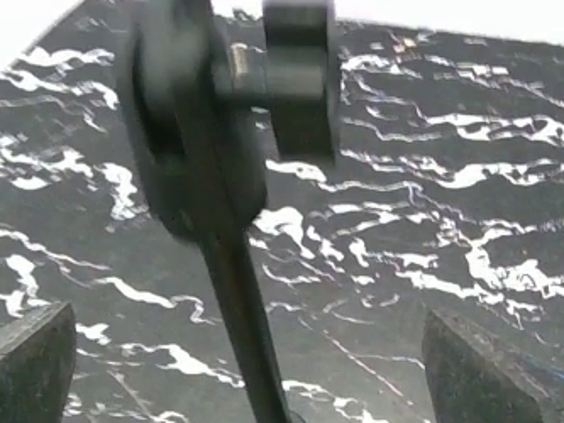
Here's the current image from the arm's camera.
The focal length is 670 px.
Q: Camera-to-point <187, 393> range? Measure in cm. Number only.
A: 39.3
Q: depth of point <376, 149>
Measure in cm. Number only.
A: 51.9
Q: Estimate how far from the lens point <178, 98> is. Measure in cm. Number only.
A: 10.5
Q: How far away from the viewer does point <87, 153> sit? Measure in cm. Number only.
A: 56.0
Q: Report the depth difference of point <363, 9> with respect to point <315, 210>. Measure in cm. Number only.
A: 17.0
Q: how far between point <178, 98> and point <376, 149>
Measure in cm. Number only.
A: 42.4
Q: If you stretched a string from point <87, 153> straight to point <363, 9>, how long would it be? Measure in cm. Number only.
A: 29.8
